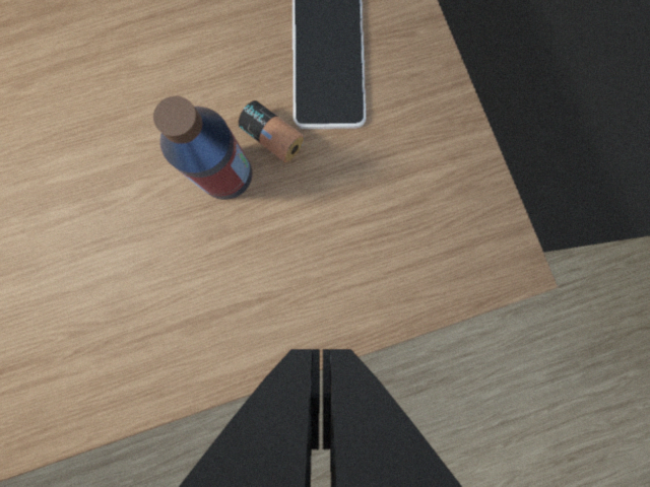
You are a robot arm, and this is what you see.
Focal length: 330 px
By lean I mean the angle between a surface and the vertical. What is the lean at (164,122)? roughly 90°
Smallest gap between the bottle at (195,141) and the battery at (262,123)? roughly 17 mm
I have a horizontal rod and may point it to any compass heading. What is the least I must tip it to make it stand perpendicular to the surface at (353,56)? roughly 90°
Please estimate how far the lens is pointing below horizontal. roughly 83°
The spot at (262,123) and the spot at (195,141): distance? roughly 97 mm
